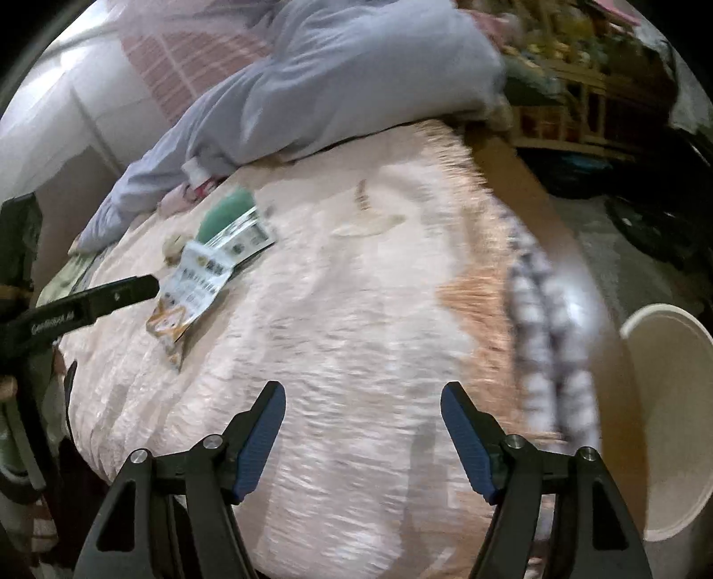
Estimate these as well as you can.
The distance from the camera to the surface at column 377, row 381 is 14.5 centimetres.
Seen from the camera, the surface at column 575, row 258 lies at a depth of 15.3 centimetres.
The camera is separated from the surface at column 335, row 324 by 17.3 centimetres.
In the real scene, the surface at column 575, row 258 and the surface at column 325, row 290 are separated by 19.4 centimetres, point to point.
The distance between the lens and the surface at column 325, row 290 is 20.3 centimetres.
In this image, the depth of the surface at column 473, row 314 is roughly 14.1 centimetres.
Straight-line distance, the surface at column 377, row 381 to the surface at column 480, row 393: 5.5 centimetres.
